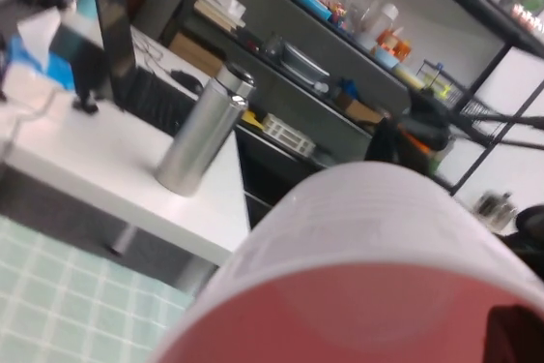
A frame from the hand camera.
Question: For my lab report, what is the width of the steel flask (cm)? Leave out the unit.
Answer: 7.3

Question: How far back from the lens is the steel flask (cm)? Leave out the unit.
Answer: 100.5

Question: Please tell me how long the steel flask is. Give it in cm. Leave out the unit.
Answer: 25.2

